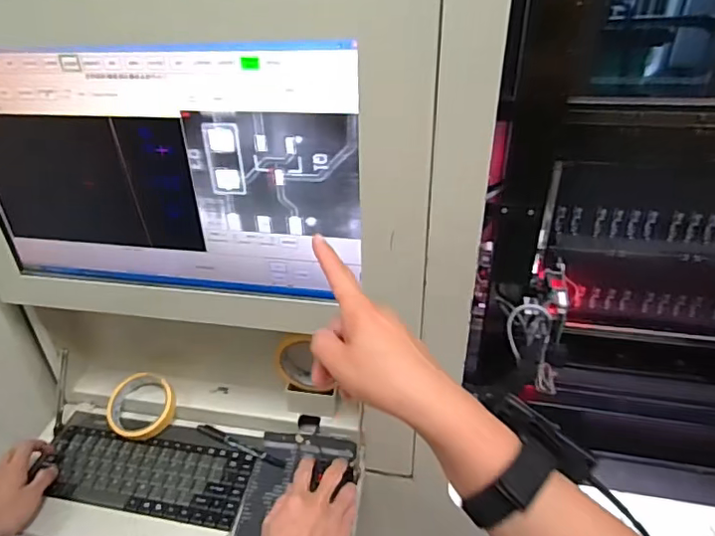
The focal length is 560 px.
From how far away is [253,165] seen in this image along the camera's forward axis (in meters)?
0.503

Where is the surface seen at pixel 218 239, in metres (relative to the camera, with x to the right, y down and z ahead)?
(-0.143, -0.030, 0.557)

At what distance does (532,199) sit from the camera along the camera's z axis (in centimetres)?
75.4

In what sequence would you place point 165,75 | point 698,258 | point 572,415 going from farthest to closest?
point 572,415 → point 698,258 → point 165,75

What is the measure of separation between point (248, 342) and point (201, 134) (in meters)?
0.363

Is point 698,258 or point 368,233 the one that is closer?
point 368,233

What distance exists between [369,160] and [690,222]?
583mm

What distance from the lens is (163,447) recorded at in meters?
0.705

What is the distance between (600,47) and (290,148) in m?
1.514

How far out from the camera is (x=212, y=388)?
2.485ft

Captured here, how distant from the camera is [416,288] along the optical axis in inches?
21.26

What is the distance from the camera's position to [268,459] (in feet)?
2.262

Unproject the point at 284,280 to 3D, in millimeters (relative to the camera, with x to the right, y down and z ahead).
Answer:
(-77, 13, 578)

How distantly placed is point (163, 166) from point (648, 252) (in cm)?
71.1

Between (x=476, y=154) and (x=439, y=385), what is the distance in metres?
0.197

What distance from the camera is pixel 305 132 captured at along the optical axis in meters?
0.482

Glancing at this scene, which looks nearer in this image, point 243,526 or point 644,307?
point 243,526

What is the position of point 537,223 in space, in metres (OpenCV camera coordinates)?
(0.241, -0.061, 0.783)

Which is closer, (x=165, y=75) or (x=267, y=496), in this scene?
(x=165, y=75)

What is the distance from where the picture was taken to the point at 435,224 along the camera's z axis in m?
0.496

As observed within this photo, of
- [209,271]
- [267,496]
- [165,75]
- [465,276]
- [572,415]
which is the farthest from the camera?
[572,415]

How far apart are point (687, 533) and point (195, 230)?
2.288 ft

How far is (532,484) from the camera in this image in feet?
1.072
